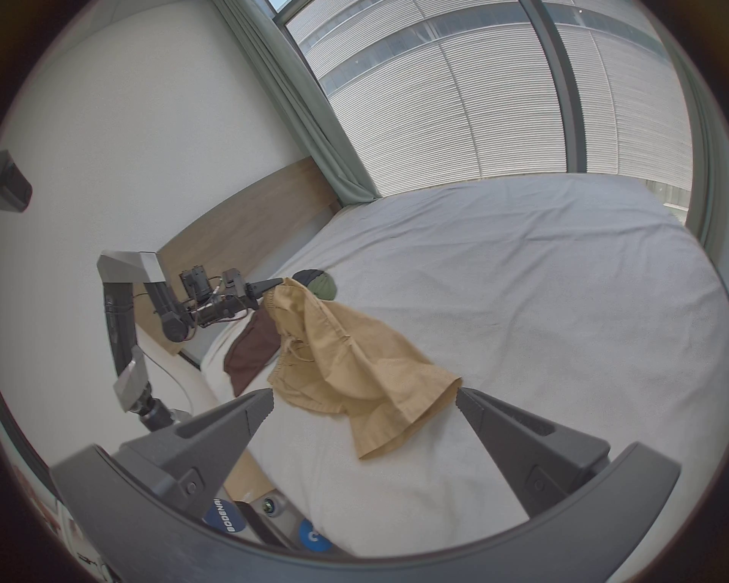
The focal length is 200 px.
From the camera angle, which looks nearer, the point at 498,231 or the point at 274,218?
the point at 498,231

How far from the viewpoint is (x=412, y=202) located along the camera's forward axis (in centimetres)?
99.6

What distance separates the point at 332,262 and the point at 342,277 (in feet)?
0.475

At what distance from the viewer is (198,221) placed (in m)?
0.762

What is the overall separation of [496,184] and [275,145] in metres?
1.390

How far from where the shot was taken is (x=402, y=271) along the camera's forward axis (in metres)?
0.586

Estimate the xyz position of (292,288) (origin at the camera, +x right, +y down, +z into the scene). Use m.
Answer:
(-0.160, -0.008, 0.424)

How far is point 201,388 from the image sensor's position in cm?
70.5

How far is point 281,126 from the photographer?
3.632ft

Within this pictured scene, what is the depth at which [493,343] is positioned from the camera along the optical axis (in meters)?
0.312

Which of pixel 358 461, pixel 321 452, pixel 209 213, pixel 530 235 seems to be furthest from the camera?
pixel 209 213

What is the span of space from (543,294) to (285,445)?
624 mm

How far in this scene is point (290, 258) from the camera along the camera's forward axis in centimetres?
120.1

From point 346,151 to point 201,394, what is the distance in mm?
1607

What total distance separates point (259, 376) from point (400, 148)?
4.632ft

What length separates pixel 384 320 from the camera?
474 millimetres

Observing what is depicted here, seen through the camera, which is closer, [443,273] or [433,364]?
[433,364]

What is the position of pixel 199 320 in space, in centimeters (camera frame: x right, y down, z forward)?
(-34.3, 5.9, 33.4)

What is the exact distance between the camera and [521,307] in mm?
329

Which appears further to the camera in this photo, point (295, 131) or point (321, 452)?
point (295, 131)

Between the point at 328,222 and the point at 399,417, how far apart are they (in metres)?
1.307

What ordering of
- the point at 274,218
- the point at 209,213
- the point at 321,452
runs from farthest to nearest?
the point at 274,218, the point at 209,213, the point at 321,452

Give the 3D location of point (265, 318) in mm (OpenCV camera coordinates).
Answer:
(-336, 92, 629)
